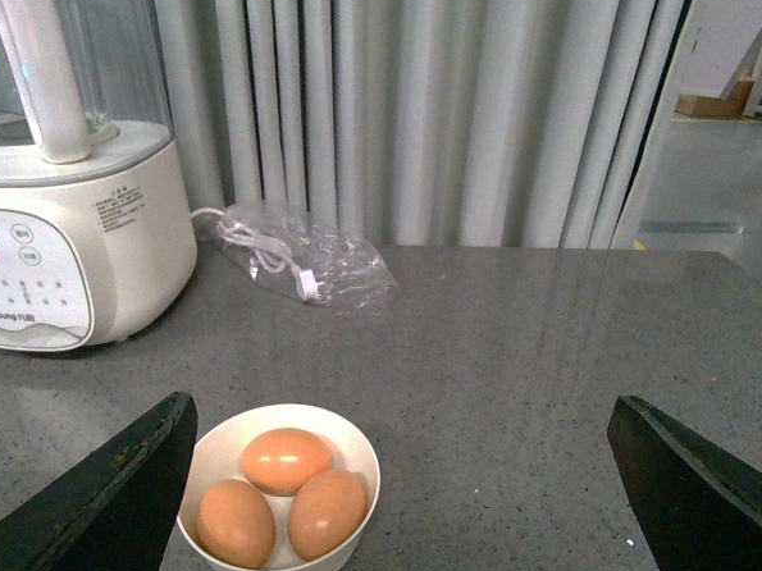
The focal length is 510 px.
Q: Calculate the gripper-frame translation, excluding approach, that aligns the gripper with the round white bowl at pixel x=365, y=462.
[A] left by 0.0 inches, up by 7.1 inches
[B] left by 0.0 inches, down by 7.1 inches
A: B
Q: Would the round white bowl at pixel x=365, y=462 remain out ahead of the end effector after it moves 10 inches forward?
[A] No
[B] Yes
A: A
